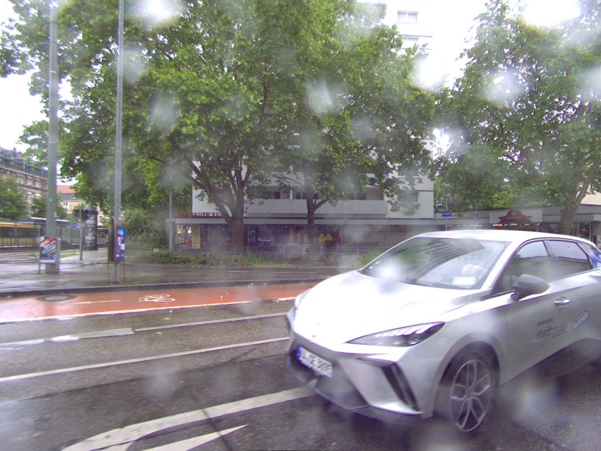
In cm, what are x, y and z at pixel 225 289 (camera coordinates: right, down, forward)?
(-212, 171, 1031)

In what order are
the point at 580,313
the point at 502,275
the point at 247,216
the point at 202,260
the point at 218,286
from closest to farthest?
1. the point at 502,275
2. the point at 580,313
3. the point at 218,286
4. the point at 202,260
5. the point at 247,216

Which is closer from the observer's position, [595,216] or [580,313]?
[580,313]

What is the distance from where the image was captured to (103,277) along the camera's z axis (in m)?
11.3

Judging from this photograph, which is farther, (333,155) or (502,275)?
(333,155)

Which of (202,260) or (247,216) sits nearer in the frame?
(202,260)

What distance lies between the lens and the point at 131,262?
20.3 m

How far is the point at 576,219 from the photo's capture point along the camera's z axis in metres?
31.9

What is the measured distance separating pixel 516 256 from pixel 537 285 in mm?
505

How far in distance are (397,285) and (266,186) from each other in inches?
1468

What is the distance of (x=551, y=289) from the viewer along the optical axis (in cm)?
351

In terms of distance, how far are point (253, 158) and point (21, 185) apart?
70.3 metres

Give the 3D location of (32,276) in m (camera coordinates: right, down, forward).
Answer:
(-8.03, 1.47, 10.85)

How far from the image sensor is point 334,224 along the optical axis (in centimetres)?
4005

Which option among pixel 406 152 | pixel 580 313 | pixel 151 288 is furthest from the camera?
pixel 406 152

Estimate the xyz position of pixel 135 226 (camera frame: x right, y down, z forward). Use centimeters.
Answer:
(-1641, 5, 3631)

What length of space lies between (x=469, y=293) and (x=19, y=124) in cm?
2785

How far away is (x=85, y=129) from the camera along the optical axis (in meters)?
20.1

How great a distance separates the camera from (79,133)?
64.2ft

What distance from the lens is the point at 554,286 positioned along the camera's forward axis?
3.59 meters

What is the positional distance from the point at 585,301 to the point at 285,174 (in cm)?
3581

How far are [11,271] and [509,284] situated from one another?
15.4 metres

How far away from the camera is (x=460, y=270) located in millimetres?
3568
